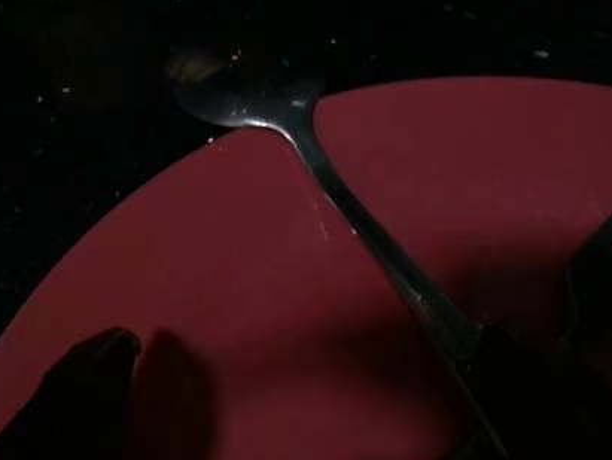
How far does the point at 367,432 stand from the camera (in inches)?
4.45

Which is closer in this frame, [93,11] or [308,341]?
[308,341]

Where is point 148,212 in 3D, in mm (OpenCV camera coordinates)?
(-35, -4, 134)

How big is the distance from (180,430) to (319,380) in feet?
0.093

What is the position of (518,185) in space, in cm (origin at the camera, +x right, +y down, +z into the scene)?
(4.8, -1.0, 13.9)

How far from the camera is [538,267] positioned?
0.131 metres

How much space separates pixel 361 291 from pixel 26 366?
0.229 ft

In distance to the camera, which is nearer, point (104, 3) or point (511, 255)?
point (511, 255)

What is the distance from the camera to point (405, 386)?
11.8 centimetres

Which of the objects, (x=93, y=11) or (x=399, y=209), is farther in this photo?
(x=93, y=11)

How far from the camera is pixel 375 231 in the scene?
0.442 ft

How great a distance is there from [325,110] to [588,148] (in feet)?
0.198

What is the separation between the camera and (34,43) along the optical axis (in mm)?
204

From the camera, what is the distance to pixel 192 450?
111 mm

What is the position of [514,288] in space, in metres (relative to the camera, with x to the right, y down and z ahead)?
(0.043, 0.012, 0.128)

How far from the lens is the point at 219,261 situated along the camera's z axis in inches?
5.20

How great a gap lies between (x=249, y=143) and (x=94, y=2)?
0.384 feet

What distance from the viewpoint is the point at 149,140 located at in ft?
0.560

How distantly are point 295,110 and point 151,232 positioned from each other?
0.156 ft

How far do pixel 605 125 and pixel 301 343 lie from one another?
0.085 m

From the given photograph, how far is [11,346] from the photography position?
118mm
